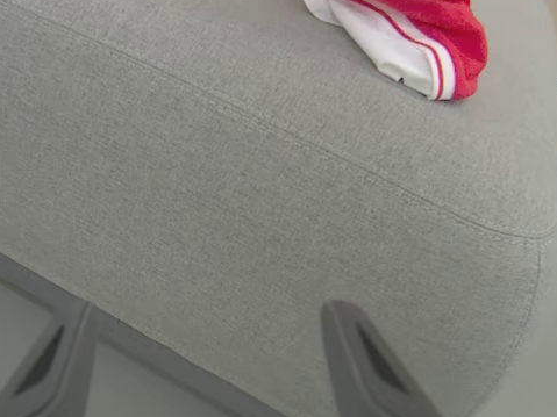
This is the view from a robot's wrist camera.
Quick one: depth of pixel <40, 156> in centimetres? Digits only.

40.7

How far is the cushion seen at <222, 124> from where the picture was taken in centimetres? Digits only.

37.8

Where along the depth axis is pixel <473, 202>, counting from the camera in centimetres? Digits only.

37.6

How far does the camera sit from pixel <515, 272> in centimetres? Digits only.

37.6

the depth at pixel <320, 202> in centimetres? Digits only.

37.5

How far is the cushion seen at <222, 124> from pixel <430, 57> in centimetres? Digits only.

15.0

